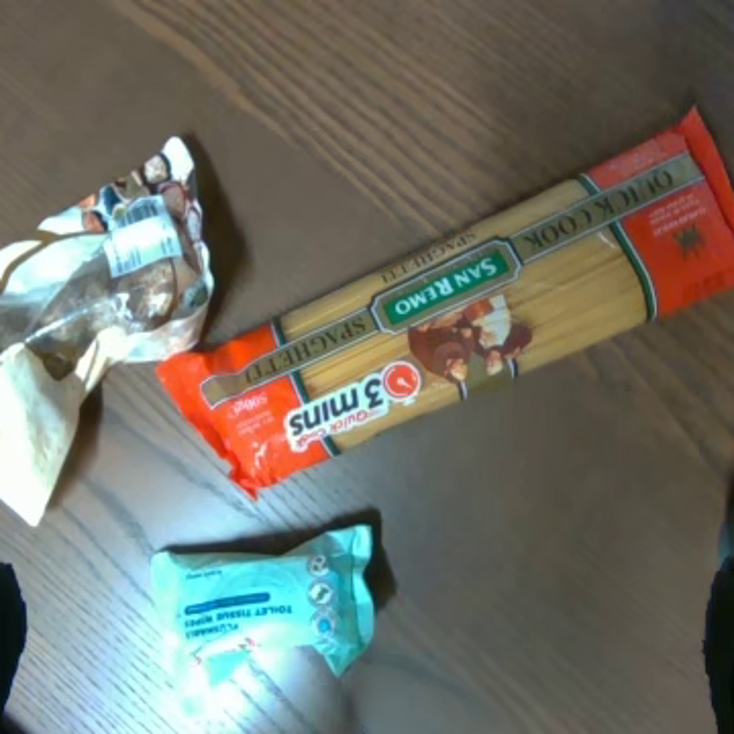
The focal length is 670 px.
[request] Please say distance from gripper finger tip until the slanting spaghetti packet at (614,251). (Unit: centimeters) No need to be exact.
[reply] About 30 cm.
